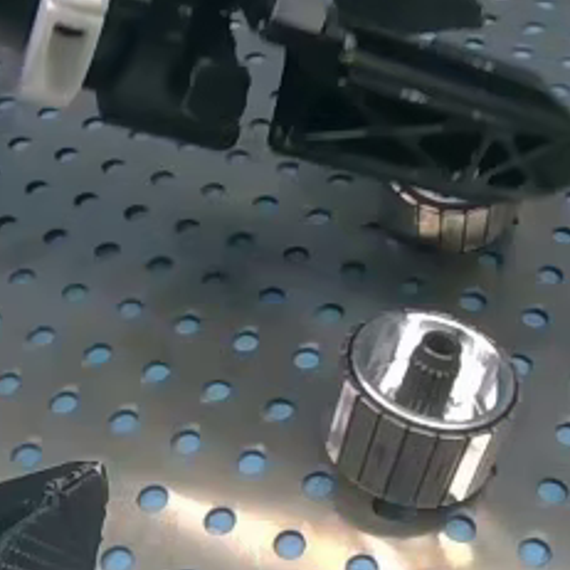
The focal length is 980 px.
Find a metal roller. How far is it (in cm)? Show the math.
Position in the image: (428, 396)
Opposite edges: (344, 384), (501, 436)
Size in pixels = sqrt((501 - 344)^2 + (436 - 384)^2) = 165 px
Actual size: about 3.3 cm
Depth = focal length * actual size / size in pixels = 980 * 3.3 / 165 = 19.6 cm
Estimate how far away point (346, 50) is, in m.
0.18
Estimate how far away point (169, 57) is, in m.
0.19
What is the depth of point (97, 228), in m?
0.27
